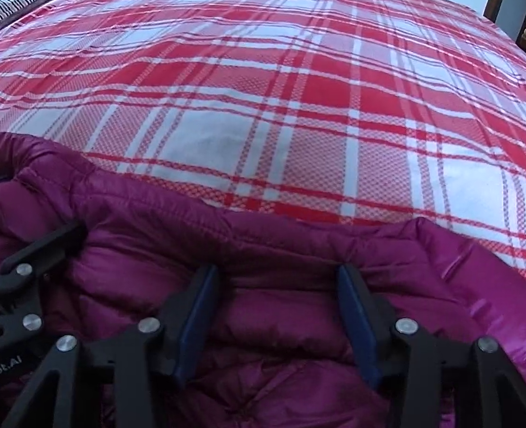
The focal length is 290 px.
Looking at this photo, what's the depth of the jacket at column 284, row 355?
9.2 centimeters.

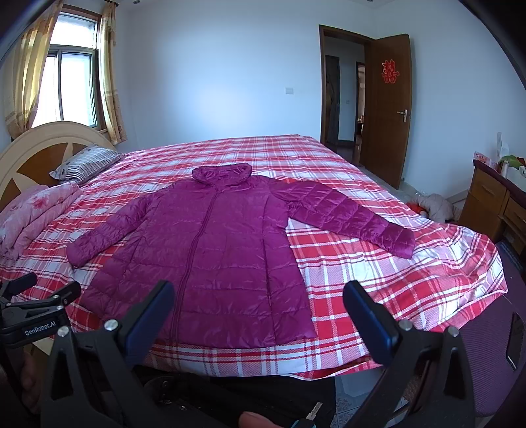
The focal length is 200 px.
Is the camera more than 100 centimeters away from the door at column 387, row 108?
yes

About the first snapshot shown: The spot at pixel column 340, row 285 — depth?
It's about 10.4 centimeters away.

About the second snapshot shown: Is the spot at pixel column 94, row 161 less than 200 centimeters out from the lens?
yes

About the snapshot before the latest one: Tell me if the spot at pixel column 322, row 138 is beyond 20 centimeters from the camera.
no

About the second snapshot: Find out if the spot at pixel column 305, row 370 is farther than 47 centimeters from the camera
no

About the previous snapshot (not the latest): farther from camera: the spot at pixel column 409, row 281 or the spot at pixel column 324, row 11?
Probably the spot at pixel column 324, row 11.

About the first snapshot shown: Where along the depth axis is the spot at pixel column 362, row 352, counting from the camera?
Maybe 7.6 centimeters.

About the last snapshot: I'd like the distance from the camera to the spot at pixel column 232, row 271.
34.2 centimeters.

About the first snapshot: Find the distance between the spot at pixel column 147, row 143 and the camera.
Roughly 14.9 centimeters from the viewpoint.

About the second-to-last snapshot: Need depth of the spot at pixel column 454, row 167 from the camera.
I'd say 14.5 centimeters.

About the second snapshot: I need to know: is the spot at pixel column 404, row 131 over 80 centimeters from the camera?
yes

